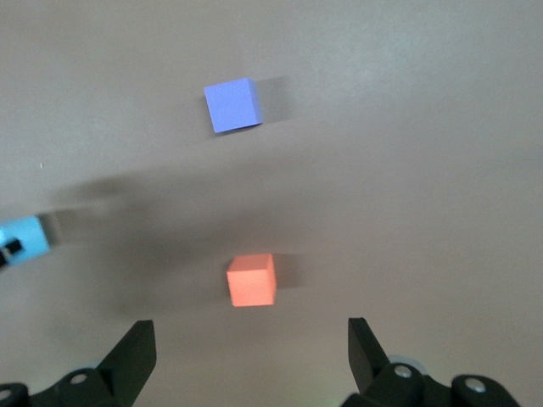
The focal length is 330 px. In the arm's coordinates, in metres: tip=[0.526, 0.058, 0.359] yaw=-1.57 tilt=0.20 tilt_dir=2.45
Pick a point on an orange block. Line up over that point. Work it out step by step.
Orange block: pixel (251, 273)
Going straight down, the gripper lands at: (293, 181)
Offset right in the image ≈ -0.060 m
Offset up in the image ≈ -0.131 m
Image right, in the arm's axes = (cos(yaw), sin(yaw)) = (cos(-1.57), sin(-1.57)) = (0.001, -1.000)
Image up, in the arm's axes = (-sin(yaw), cos(yaw)) = (1.000, 0.001)
Move = offset right · image right + offset up · image up = -0.060 · (0.001, -1.000) + (-0.131) · (1.000, 0.001) = (-0.131, 0.060) m
New position = tip + move = (0.526, 0.058) + (-0.131, 0.060) = (0.395, 0.118) m
Distance to move = √((-0.131)² + 0.060²) = 0.144 m
Already lined up (within 0.02 m)? 0.144 ≥ 0.02, so no
